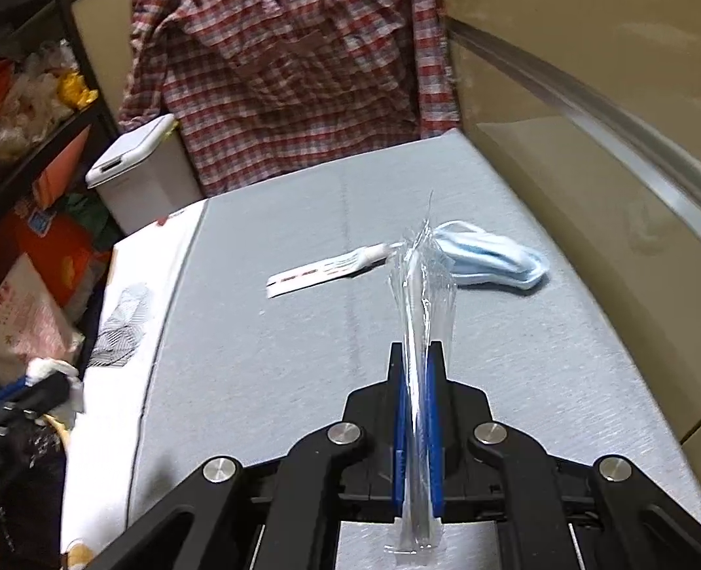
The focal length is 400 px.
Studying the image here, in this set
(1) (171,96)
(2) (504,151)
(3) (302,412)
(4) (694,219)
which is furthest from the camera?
(1) (171,96)

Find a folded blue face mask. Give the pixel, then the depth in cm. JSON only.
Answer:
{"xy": [494, 255], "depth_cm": 29.5}

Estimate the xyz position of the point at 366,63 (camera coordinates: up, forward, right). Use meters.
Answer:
(0.386, 0.632, 0.018)

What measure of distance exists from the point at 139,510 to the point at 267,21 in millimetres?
947

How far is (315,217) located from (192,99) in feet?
2.33

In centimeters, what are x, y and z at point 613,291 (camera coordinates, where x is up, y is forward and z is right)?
(-0.8, 27.2, 20.8)

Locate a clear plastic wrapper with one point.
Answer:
[423,301]

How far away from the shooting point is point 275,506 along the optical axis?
64 mm

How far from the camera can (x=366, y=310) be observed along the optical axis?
0.33 meters

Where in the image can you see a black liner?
[16, 550]

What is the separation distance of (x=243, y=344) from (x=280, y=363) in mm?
45

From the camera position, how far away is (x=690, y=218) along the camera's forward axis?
0.16m

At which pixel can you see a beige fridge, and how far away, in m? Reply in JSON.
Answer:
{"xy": [677, 90], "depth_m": 0.140}

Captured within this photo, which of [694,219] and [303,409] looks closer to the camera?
[694,219]

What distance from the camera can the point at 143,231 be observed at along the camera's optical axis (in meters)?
0.53

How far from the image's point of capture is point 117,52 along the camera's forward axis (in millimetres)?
790

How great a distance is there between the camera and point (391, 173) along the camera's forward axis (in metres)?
0.47

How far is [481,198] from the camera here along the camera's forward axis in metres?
0.40

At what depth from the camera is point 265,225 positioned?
46.2 cm

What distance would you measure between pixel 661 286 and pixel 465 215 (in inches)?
8.43

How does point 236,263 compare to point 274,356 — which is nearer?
point 274,356
